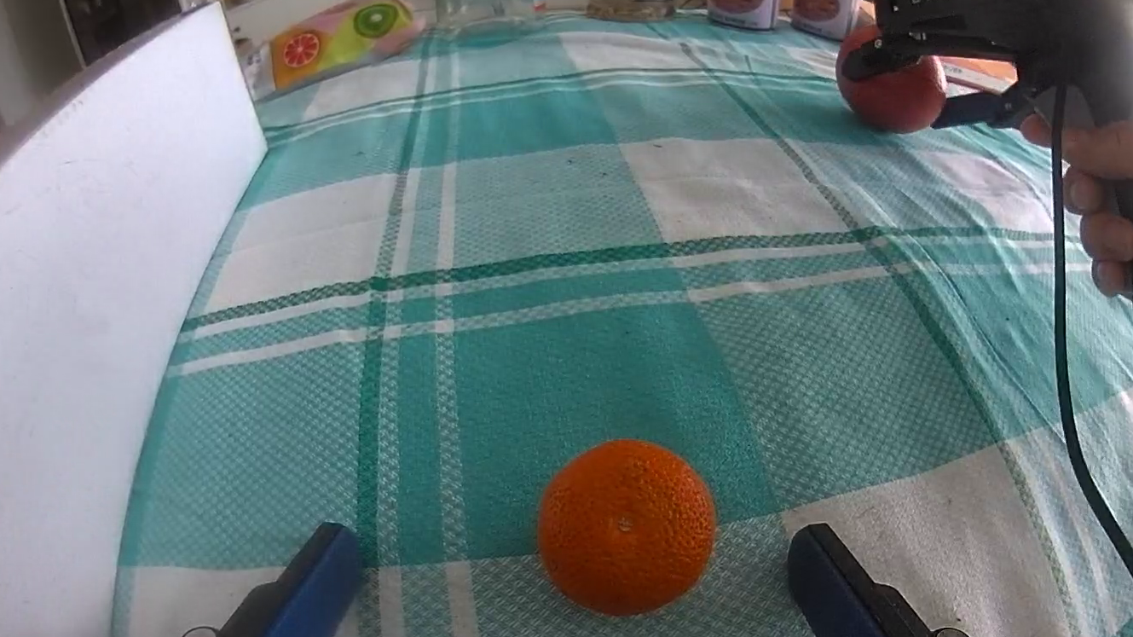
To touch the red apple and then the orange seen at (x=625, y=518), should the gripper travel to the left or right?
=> left
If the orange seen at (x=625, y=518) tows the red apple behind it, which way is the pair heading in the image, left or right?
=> left
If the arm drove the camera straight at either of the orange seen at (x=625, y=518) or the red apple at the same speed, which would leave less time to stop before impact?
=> the orange
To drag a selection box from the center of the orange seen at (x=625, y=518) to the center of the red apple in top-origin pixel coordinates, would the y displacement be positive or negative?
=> negative
